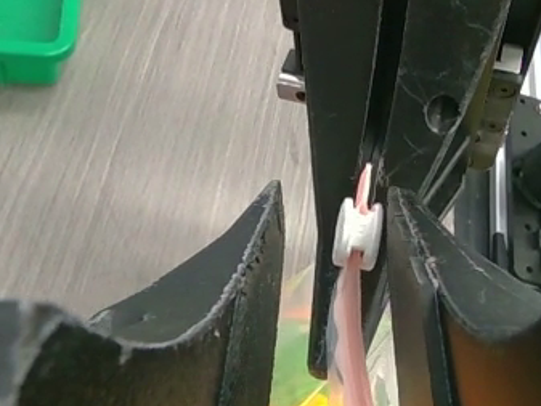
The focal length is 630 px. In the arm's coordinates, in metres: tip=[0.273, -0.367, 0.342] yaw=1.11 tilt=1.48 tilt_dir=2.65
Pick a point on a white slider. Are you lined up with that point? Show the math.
White slider: pixel (358, 236)
Spot straight below the gripper: (327, 216)
Offset right in the image ≈ 0.008 m
Offset up in the image ≈ -0.006 m
Image right, in the arm's axes = (cos(yaw), sin(yaw)) = (cos(1.11), sin(1.11)) = (0.445, 0.896)
Image up, in the arm's axes = (-sin(yaw), cos(yaw)) = (-0.896, 0.445)
Move = offset right * image right + offset up * image up = 0.008 * (0.445, 0.896) + (-0.006) * (-0.896, 0.445) = (0.009, 0.004) m
Goal = tip + move = (0.273, -0.367) + (0.009, 0.004) = (0.282, -0.363) m
Distance to move = sqrt(0.009^2 + 0.004^2) = 0.010 m
Lined up (within 0.02 m)? 0.010 < 0.02, so yes
